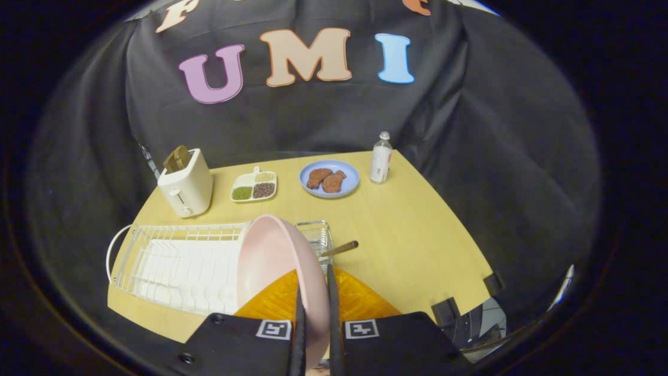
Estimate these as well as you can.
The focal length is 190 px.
Of the orange mat @ (361, 297) and the spot at pixel (451, 90), the one nearer the lens is the orange mat @ (361, 297).
The distance from the white toaster @ (186, 183) to the orange mat @ (361, 297) is 574 millimeters.
The spot at pixel (398, 160) sits 834 millimeters from the camera.
Of the pink plate @ (268, 264) and the white toaster @ (186, 183), the more remote from the camera is the white toaster.
Judging by eye, the small bottle @ (381, 157) is 601 millimeters from the camera.
Looking at the spot at pixel (364, 231) and the spot at pixel (414, 124), the camera sits closer to the spot at pixel (364, 231).
